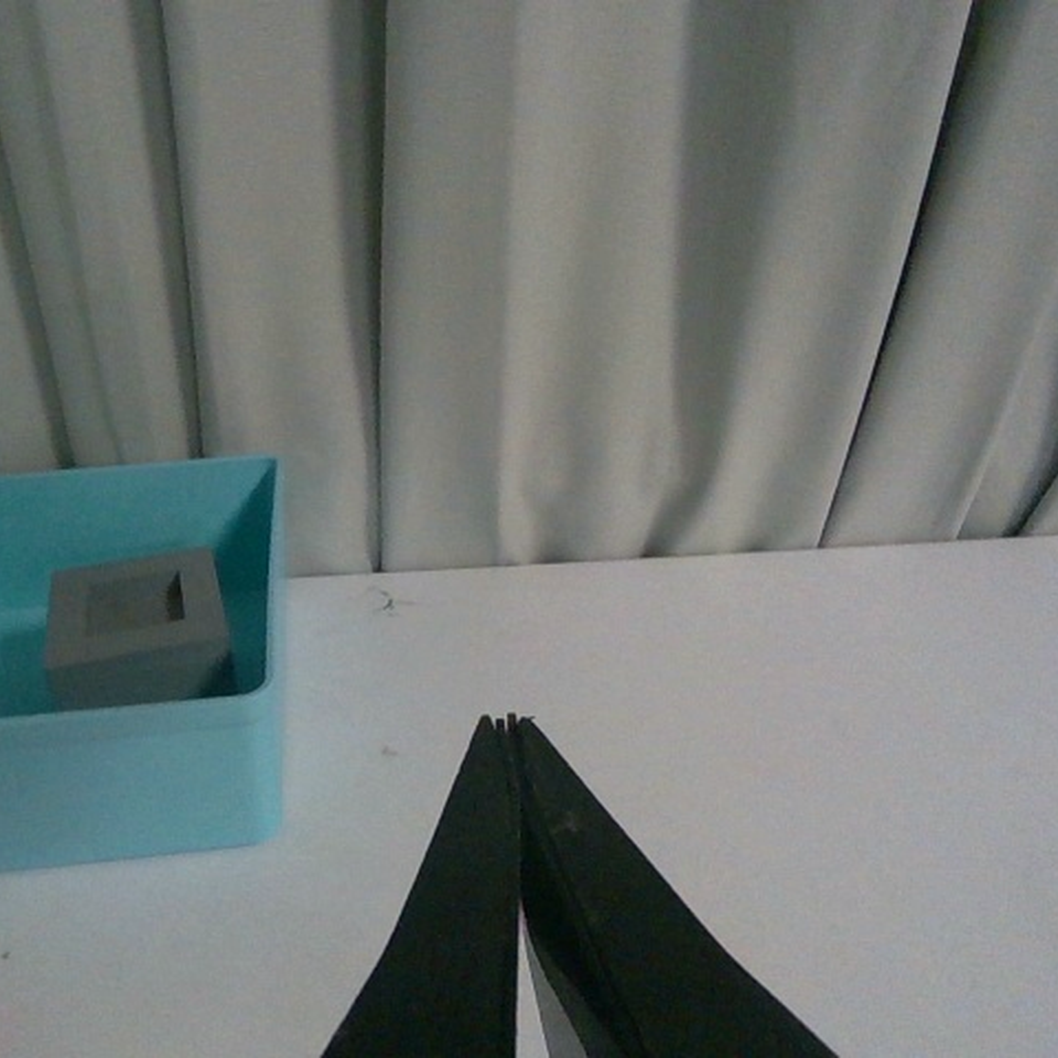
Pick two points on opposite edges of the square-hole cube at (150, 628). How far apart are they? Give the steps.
Physical size ~ 8.6 cm
Endpoints: (47, 641), (225, 619)
Apparent size = sqrt((225 - 47)**2 + (641 - 619)**2) = 179 px
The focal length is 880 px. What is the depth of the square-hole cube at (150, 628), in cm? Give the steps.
Depth = focal length * physical size / apparent size = 880 * 8.6 / 179 = 42.3 cm
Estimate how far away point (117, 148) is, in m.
0.45
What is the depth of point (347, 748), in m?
0.48
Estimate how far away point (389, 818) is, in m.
0.44
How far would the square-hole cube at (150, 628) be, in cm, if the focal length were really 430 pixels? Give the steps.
Depth = focal length * physical size / apparent size = 430 * 8.6 / 179 = 20.7 cm
